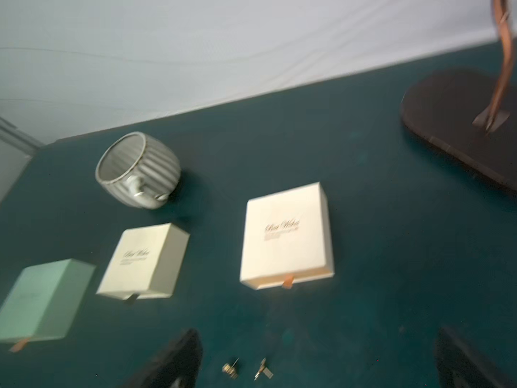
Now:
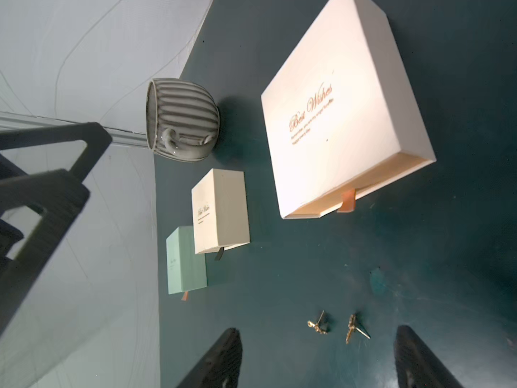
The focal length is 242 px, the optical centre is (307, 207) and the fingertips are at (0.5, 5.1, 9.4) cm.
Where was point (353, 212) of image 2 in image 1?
[288, 290]
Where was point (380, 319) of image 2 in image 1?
[282, 363]
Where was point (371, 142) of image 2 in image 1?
[311, 256]
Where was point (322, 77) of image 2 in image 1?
[295, 215]
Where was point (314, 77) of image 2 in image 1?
[290, 212]
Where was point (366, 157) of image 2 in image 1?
[306, 262]
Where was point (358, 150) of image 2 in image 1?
[303, 257]
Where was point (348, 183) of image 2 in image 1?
[292, 272]
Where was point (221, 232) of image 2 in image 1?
[154, 279]
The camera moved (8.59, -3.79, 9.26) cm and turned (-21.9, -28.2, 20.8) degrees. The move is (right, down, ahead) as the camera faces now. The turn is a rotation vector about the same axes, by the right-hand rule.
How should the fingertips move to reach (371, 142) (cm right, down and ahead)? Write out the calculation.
In image 1: (311, 256)
Lens distortion: small
Without the rotation = (311, 256) rotated by (21.9, 28.2, -20.8) degrees = (443, 133)
Parallax in x = 443 − 371 = 72 px
Pixels from centre = 443 − 307 = 136 px
Depth = (focal length × move right − pixels from centre × move ahead) / parallax = (242 × 8.59 − 136 × 9.26) / 72 = (2078.78 − 1259.36) / 72 = 819.42 / 72 = 11.4 cm
Right of the camera ≈ 3.1 cm
Down from the camera ≈ -2.8 cm
Offset = (right, down, depth) − fingertips = (3.1, -2.8, 11.4) − (0.5, 5.1, 9.4) = (2.6, -7.9, 2.0) cm
Between the fingers? no
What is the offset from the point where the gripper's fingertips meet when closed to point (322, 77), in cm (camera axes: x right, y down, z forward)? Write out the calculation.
In image 1: (295, 215)
Lens distortion: small
Without the rotation = (295, 215) rotated by (21.9, 28.2, -20.8) degrees = (409, 94)
Parallax in x = 409 − 322 = 87 px
Pixels from centre = 409 − 307 = 102 px
Depth = (focal length × move right − pixels from centre × move ahead) / parallax = (242 × 8.59 − 102 × 9.26) / 87 = (2078.78 − 944.52) / 87 = 1134.26 / 87 = 13.0 cm
Right of the camera ≈ 0.8 cm
Down from the camera ≈ -6.5 cm
Offset = (right, down, depth) − fingertips = (0.8, -6.5, 13.0) − (0.5, 5.1, 9.4) = (0.3, -11.6, 3.6) cm
Between the fingers? no
